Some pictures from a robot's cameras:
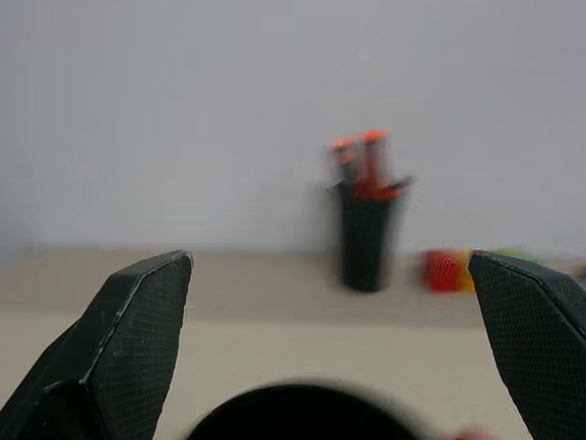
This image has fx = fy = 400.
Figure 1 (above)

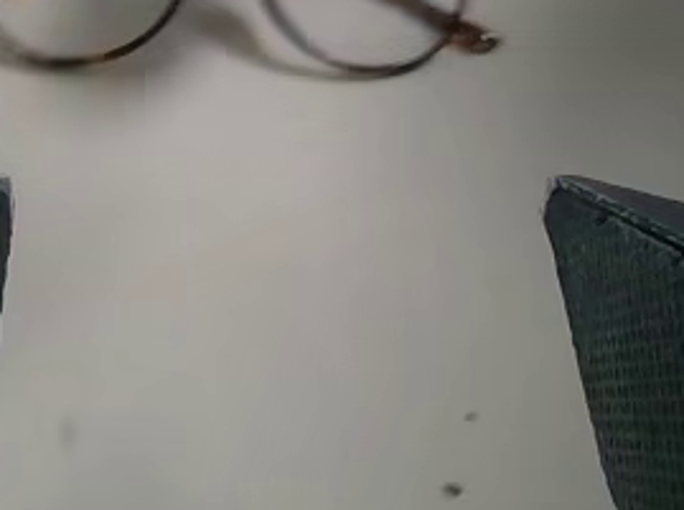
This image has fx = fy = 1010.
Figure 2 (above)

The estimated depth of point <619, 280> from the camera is 9.3 centimeters.
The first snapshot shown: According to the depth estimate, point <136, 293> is 7.1 centimeters from the camera.
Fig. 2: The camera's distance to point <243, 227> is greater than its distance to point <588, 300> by 7.4 centimeters.
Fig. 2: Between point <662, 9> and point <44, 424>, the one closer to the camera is point <44, 424>.
